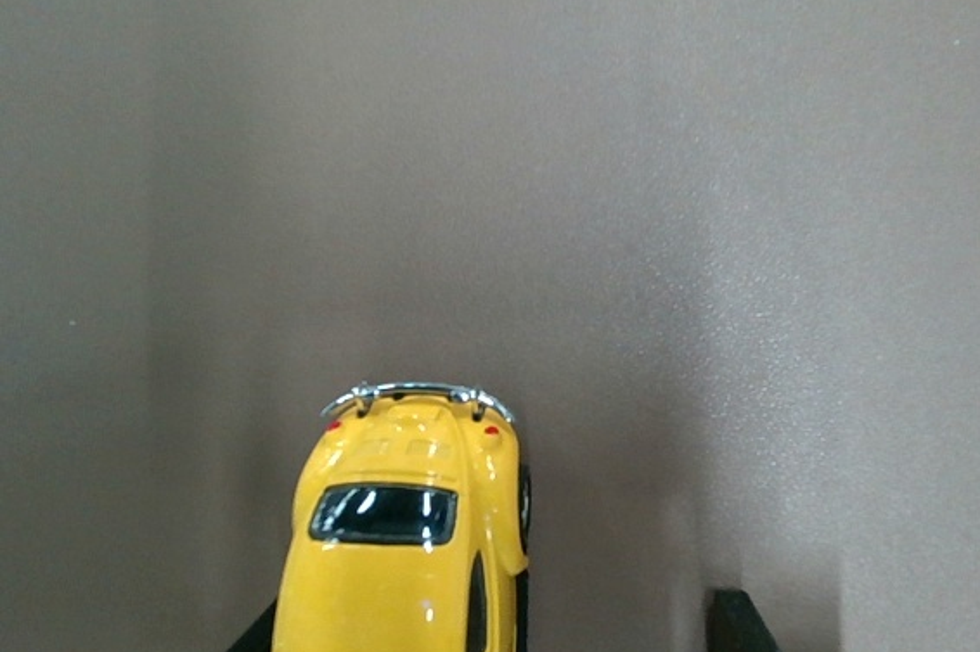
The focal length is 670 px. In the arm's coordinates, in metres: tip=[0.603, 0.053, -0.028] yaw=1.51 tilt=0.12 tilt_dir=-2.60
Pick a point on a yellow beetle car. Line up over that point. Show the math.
Yellow beetle car: at (409, 611)
Going straight down, the gripper lands at: (517, 605)
Error right in the picture ≈ -0.009 m
Error up in the picture ≈ 0.020 m
Picture right, in the arm's axes = (cos(yaw), sin(yaw)) = (cos(1.51), sin(1.51)) = (0.061, 0.998)
Picture up, in the arm's axes = (-sin(yaw), cos(yaw)) = (-0.998, 0.061)
Move = error right * picture right + error up * picture up = -0.009 * (0.061, 0.998) + 0.020 * (-0.998, 0.061) = (-0.021, -0.008) m
Goal = tip + move = (0.603, 0.053) + (-0.021, -0.008) = (0.582, 0.045) m
Distance to move = sqrt((-0.021)^2 + (-0.008)^2) = 0.022 m
Lined up before moving (within 0.02 m)? 0.022 >= 0.02, so no
